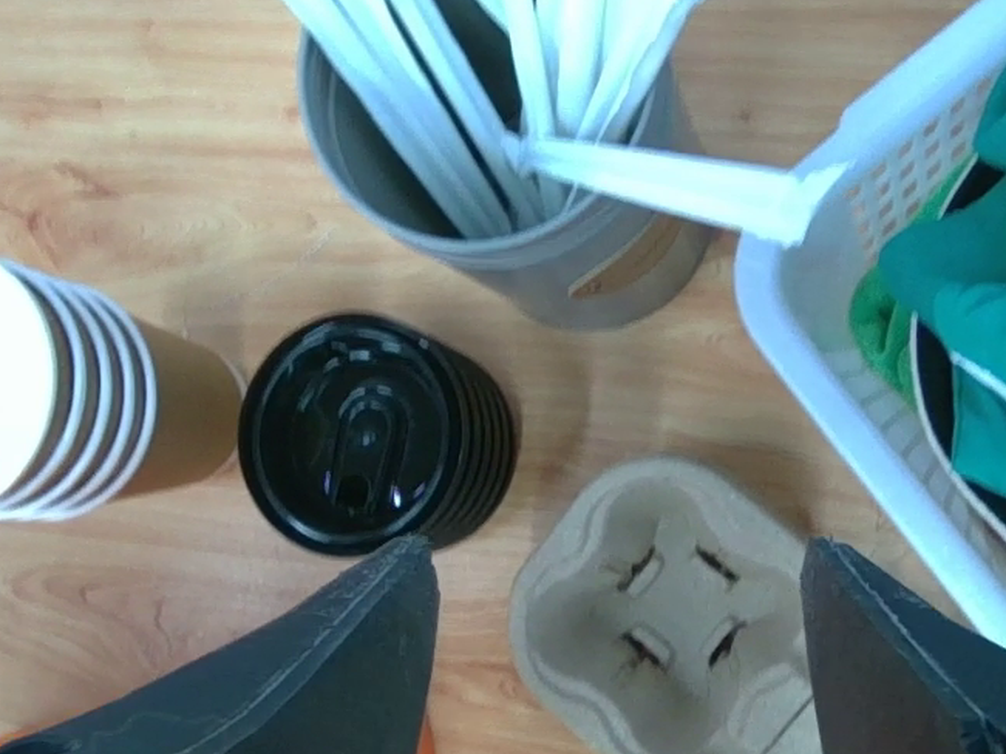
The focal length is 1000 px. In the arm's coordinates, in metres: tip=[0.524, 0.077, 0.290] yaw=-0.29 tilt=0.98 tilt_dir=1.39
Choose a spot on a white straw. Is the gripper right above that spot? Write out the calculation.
White straw: pixel (759, 200)
Where the gripper would land: (719, 543)
Gap right in the image: about 0.022 m
Gap up in the image: about 0.064 m
Image right, in the arm's axes = (cos(yaw), sin(yaw)) = (cos(-0.29), sin(-0.29)) = (0.958, -0.286)
Image up, in the arm's axes = (-sin(yaw), cos(yaw)) = (0.286, 0.958)
Move = gap right * image right + gap up * image up = 0.022 * (0.958, -0.286) + 0.064 * (0.286, 0.958) = (0.039, 0.055) m
New position = tip + move = (0.524, 0.077) + (0.039, 0.055) = (0.563, 0.132) m
Distance to move = sqrt(0.039^2 + 0.055^2) = 0.067 m
Lined up (within 0.02 m)? 0.067 >= 0.02, so no
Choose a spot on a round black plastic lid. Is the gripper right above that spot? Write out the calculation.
Round black plastic lid: pixel (354, 408)
Where the gripper would land: (719, 543)
Gap right in the image: about -0.138 m
Gap up in the image: about 0.052 m
Image right, in the arm's axes = (cos(yaw), sin(yaw)) = (cos(-0.29), sin(-0.29)) = (0.958, -0.286)
Image up, in the arm's axes = (-sin(yaw), cos(yaw)) = (0.286, 0.958)
Move = gap right * image right + gap up * image up = -0.138 * (0.958, -0.286) + 0.052 * (0.286, 0.958) = (-0.117, 0.089) m
New position = tip + move = (0.524, 0.077) + (-0.117, 0.089) = (0.407, 0.166) m
Distance to move = sqrt((-0.117)^2 + 0.089^2) = 0.147 m
Lined up (within 0.02 m)? 0.147 >= 0.02, so no
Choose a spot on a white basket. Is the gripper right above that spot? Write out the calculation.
White basket: pixel (903, 138)
Where the gripper would land: (719, 543)
Gap right in the image: about 0.062 m
Gap up in the image: about 0.125 m
Image right, in the arm's axes = (cos(yaw), sin(yaw)) = (cos(-0.29), sin(-0.29)) = (0.958, -0.286)
Image up, in the arm's axes = (-sin(yaw), cos(yaw)) = (0.286, 0.958)
Move = gap right * image right + gap up * image up = 0.062 * (0.958, -0.286) + 0.125 * (0.286, 0.958) = (0.095, 0.102) m
New position = tip + move = (0.524, 0.077) + (0.095, 0.102) = (0.619, 0.179) m
Distance to move = sqrt(0.095^2 + 0.102^2) = 0.139 m
Lined up (within 0.02 m)? 0.139 >= 0.02, so no
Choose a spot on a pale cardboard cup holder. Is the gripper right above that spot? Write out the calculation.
Pale cardboard cup holder: pixel (655, 614)
Where the gripper would land: (719, 543)
Gap right in the image: about -0.028 m
Gap up in the image: about -0.028 m
Image right, in the arm's axes = (cos(yaw), sin(yaw)) = (cos(-0.29), sin(-0.29)) = (0.958, -0.286)
Image up, in the arm's axes = (-sin(yaw), cos(yaw)) = (0.286, 0.958)
Move = gap right * image right + gap up * image up = -0.028 * (0.958, -0.286) + (-0.028) * (0.286, 0.958) = (-0.035, -0.019) m
New position = tip + move = (0.524, 0.077) + (-0.035, -0.019) = (0.489, 0.058) m
Distance to move = sqrt((-0.035)^2 + (-0.019)^2) = 0.040 m
Lined up (within 0.02 m)? 0.040 >= 0.02, so no
